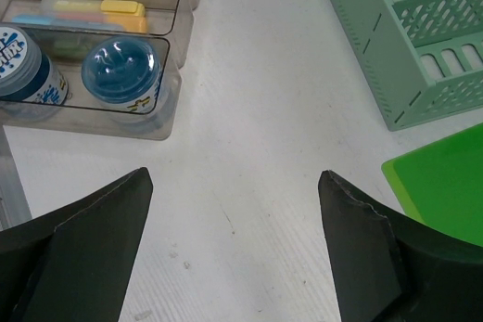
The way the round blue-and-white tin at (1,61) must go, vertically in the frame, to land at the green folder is down.
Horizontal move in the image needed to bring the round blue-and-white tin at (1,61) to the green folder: right.
